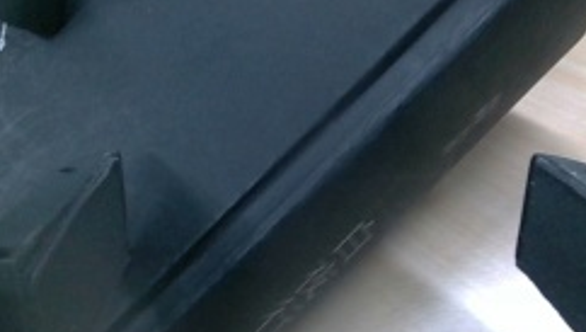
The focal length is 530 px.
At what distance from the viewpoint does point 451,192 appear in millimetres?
158

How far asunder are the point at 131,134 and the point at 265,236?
36mm

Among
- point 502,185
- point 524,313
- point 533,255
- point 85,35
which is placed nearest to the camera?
point 533,255

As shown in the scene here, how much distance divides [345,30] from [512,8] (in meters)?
0.033

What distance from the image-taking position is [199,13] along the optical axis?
0.110 m

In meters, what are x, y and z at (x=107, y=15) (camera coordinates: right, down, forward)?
(-0.041, -0.033, 0.113)

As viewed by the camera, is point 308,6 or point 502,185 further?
point 502,185

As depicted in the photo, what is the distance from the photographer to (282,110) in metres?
0.105

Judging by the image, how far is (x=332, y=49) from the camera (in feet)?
0.345

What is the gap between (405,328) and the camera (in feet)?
0.458

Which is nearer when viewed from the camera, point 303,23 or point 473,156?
point 303,23

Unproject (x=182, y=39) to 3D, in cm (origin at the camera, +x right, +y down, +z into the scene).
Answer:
(-2.3, -2.7, 11.0)

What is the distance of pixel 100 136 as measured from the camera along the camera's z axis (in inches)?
4.30

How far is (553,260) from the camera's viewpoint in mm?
85

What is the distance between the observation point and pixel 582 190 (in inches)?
3.02

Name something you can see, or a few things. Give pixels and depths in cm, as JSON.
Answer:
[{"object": "spine lettering", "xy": [316, 282], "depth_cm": 12.1}]

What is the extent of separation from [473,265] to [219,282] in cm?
7.9

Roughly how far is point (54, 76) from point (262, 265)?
2.41 inches
